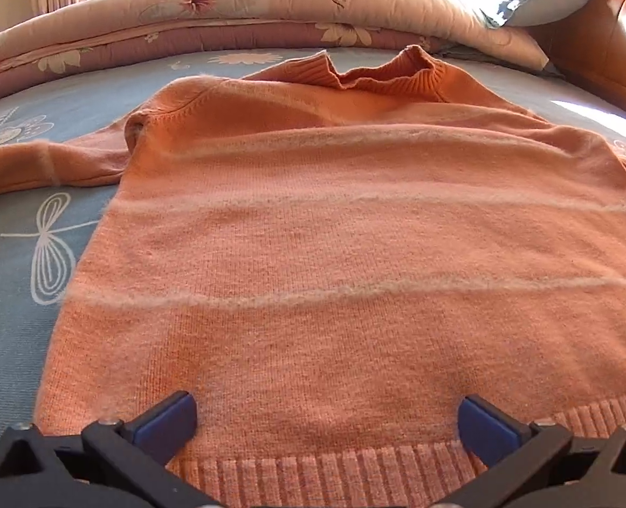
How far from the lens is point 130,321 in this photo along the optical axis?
0.568 ft

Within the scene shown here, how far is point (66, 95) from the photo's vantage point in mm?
620

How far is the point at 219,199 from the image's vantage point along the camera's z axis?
10.12 inches

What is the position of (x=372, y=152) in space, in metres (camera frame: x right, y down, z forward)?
(0.047, -0.082, 0.314)

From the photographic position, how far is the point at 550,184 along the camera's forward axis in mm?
303

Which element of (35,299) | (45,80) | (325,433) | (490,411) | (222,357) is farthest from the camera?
(45,80)

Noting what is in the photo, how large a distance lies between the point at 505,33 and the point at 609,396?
1031mm

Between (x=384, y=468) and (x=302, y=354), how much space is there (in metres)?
0.059

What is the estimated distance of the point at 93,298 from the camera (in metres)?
0.180

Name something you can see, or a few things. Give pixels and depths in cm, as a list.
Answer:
- folded pink floral quilt (225, 10): 80.8 cm

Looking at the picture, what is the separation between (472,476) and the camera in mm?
119

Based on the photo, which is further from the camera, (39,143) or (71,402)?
(39,143)

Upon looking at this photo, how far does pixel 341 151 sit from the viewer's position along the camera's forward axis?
315 mm

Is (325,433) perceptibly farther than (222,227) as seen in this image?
No

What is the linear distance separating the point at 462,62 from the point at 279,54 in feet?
1.453

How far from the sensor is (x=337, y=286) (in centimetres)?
19.2

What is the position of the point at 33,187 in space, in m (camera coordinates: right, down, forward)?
(-0.252, -0.068, 0.297)

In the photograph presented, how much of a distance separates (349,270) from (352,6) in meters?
0.867
